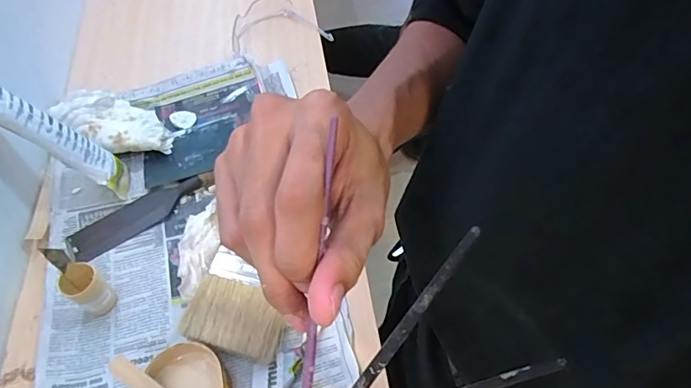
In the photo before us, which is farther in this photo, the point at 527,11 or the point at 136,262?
the point at 136,262

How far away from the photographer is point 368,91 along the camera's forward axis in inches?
12.55

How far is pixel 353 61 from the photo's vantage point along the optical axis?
66.65 inches

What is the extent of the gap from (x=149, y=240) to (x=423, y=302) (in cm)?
51.8

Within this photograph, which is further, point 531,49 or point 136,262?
point 136,262

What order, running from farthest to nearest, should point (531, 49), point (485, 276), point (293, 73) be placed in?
1. point (293, 73)
2. point (485, 276)
3. point (531, 49)

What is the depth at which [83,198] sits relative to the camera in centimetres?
64.2

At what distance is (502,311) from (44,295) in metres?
0.526

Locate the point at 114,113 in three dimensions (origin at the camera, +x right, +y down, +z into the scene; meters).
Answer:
(-0.335, -0.117, 0.691)

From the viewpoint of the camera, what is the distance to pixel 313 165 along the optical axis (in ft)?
0.578

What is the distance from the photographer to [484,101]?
294mm

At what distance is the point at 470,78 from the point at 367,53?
146.2 cm

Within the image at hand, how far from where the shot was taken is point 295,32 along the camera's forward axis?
0.830 meters

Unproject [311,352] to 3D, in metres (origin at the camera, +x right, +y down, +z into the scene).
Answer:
(-0.014, 0.064, 0.195)

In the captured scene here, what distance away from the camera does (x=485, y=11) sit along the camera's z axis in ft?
0.954

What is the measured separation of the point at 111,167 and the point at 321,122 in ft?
1.747

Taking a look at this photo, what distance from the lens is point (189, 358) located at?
20.46 inches

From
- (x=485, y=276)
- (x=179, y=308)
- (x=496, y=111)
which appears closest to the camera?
(x=496, y=111)

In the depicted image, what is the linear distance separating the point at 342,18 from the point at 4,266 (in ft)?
6.347

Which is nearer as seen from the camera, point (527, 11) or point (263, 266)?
point (263, 266)

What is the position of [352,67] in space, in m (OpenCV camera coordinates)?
(0.025, -0.452, 1.710)

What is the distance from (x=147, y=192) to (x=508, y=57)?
52.3 cm

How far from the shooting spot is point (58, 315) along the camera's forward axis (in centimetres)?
54.8
